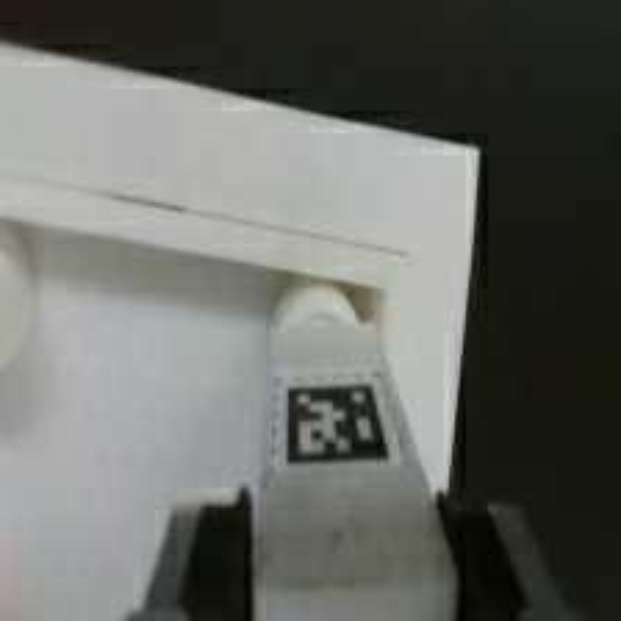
**For this image, determine the depth of the point at <417, 106>. In centimeters, please.**
16.1 cm.

**Depth comparison between the point at <31, 59> and the point at <106, 253>: which is farther?**
The point at <106, 253> is deeper.

**What's the depth to the point at <331, 29>? In centimeters, please.**
I'd estimate 15.5 cm.

**The point at <558, 284> or the point at <453, 386>: which one is farther away from the camera?**
The point at <558, 284> is deeper.

**Would you say the point at <167, 345> sits under 30 cm away from the camera? True or false?**
true

**I'd like to know the distance between the point at <331, 29> and the point at <167, 345>. In centimeters, please.**
Straight line: 8.7 cm.

